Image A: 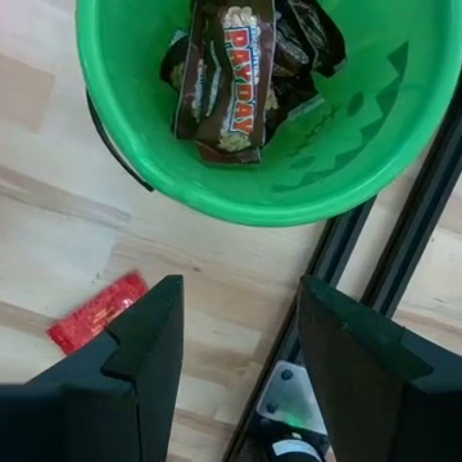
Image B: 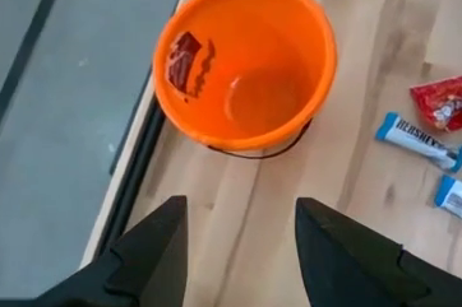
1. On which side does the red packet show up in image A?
left
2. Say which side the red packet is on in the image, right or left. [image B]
right
